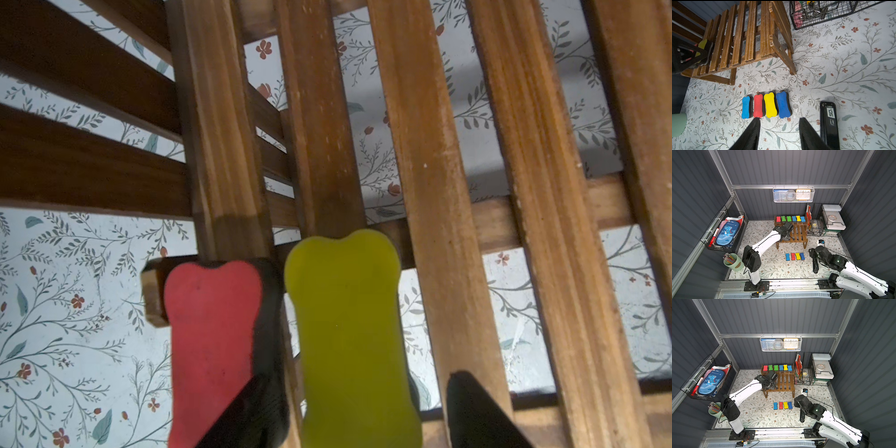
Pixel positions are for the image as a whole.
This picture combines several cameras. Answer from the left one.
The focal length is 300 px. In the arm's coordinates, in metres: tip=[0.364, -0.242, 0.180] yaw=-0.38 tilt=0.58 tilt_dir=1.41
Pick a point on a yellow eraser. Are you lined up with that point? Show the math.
Yellow eraser: pixel (347, 320)
Spot straight below the gripper: (358, 386)
Gap right in the image ≈ -0.003 m
Gap up in the image ≈ 0.019 m
Image right, in the arm's axes = (cos(yaw), sin(yaw)) = (cos(-0.38), sin(-0.38)) = (0.929, -0.371)
Image up, in the arm's axes = (-sin(yaw), cos(yaw)) = (0.371, 0.929)
Move = gap right × image right + gap up × image up = -0.003 × (0.929, -0.371) + 0.019 × (0.371, 0.929) = (0.004, 0.019) m
New position = tip + move = (0.364, -0.242) + (0.004, 0.019) = (0.368, -0.223) m
Distance to move = √(0.004² + 0.019²) = 0.019 m
Lined up (within 0.02 m)? 0.019 < 0.02, so yes
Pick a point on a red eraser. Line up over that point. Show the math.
Red eraser: pixel (206, 345)
Spot straight below the gripper: (358, 386)
Gap right in the image ≈ -0.053 m
Gap up in the image ≈ 0.010 m
Image right, in the arm's axes = (cos(yaw), sin(yaw)) = (cos(-0.38), sin(-0.38)) = (0.929, -0.371)
Image up, in the arm's axes = (-sin(yaw), cos(yaw)) = (0.371, 0.929)
Move = gap right × image right + gap up × image up = -0.053 × (0.929, -0.371) + 0.010 × (0.371, 0.929) = (-0.046, 0.029) m
New position = tip + move = (0.364, -0.242) + (-0.046, 0.029) = (0.318, -0.213) m
Distance to move = √((-0.046)² + 0.029²) = 0.054 m
Lined up already (within 0.02 m)? 0.054 ≥ 0.02, so no
